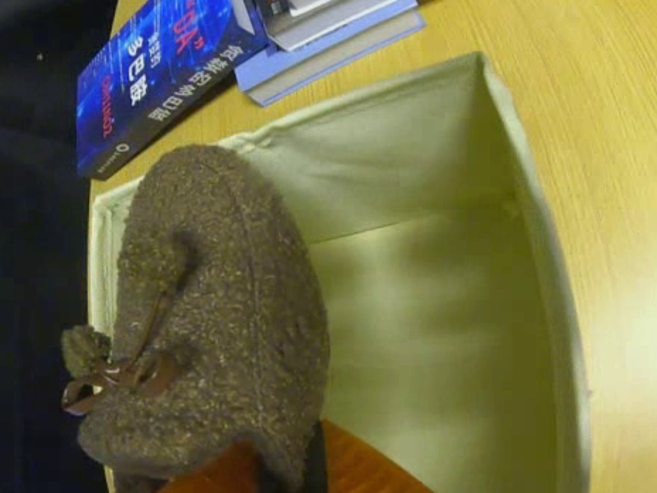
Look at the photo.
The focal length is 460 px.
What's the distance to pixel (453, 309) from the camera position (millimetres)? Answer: 296 millimetres
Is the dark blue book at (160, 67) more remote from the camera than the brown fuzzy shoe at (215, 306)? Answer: yes
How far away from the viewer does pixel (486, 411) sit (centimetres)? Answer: 27.5 centimetres
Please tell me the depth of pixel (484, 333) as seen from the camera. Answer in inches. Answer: 11.2 inches
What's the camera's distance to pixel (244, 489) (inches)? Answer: 3.9 inches
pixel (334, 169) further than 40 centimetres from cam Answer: no
